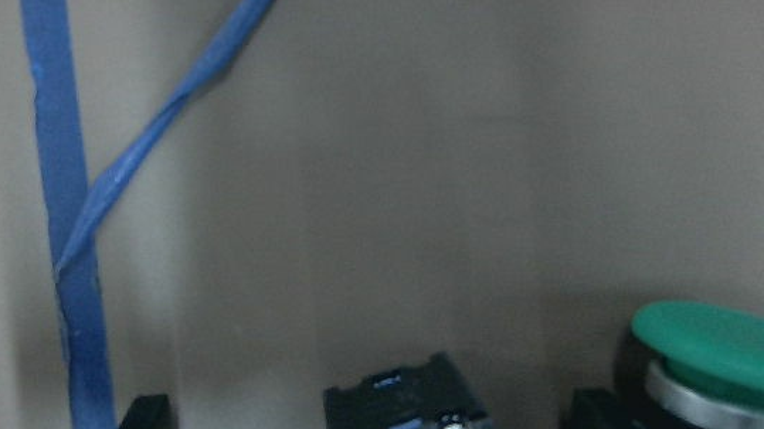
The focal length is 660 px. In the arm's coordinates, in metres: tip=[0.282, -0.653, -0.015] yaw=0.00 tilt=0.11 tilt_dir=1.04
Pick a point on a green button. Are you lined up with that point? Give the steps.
Green button: at (712, 346)
Spot straight below the gripper: (365, 408)
Error right in the picture ~ 0.068 m
Error up in the picture ~ 0.021 m
Picture right, in the arm's axes = (cos(yaw), sin(yaw)) = (cos(0.00), sin(0.00)) = (1.000, 0.000)
Picture up, in the arm's axes = (-sin(yaw), cos(yaw)) = (0.000, 1.000)
Move = error right * picture right + error up * picture up = 0.068 * (1.000, 0.000) + 0.021 * (0.000, 1.000) = (0.068, 0.021) m
Target = tip + move = (0.282, -0.653) + (0.068, 0.021) = (0.350, -0.632) m
Distance to move = sqrt(0.068**2 + 0.021**2) = 0.071 m
Lined up (within 0.02 m)? 0.071 >= 0.02, so no
